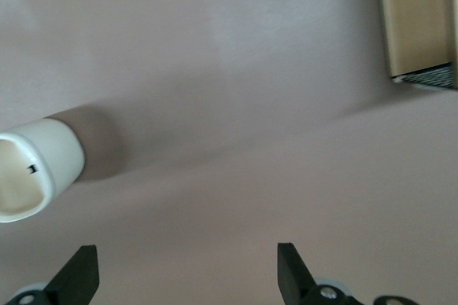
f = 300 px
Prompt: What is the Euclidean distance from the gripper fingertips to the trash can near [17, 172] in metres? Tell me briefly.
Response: About 0.428m from the trash can near [17, 172].

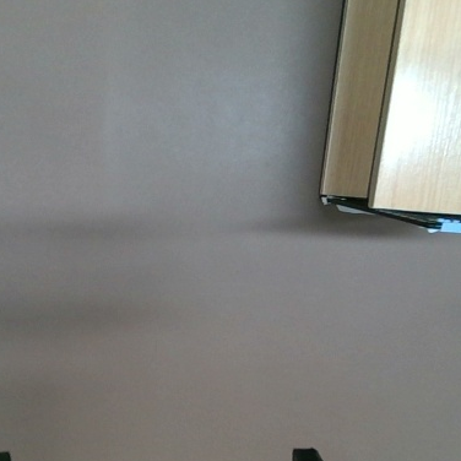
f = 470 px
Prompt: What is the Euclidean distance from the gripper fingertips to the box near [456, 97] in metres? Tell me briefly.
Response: About 0.389m from the box near [456, 97].

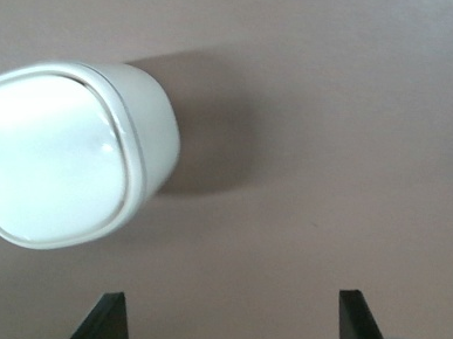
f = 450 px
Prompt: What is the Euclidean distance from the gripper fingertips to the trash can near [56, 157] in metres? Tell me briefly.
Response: About 0.210m from the trash can near [56, 157].

